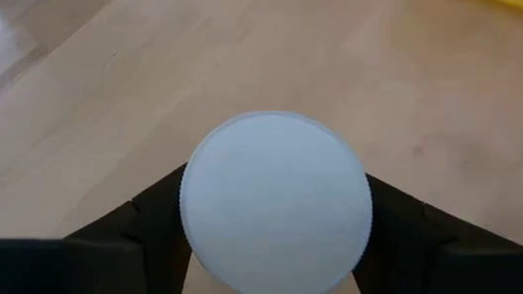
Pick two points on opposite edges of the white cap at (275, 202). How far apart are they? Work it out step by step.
Actual size ≈ 4.2 cm
Edges: (180, 202), (371, 202)
Size in pixels = 371 - 180 = 191 px
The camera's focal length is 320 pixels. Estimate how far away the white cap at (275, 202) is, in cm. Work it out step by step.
Depth = focal length · actual size / size in pixels = 320 · 4.2 / 191 = 7.0 cm
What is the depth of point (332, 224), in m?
0.069
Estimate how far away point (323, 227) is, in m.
0.069
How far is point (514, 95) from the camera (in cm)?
15.4
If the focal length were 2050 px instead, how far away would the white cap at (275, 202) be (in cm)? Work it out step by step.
Depth = focal length · actual size / size in pixels = 2050 · 4.2 / 191 = 45.1 cm
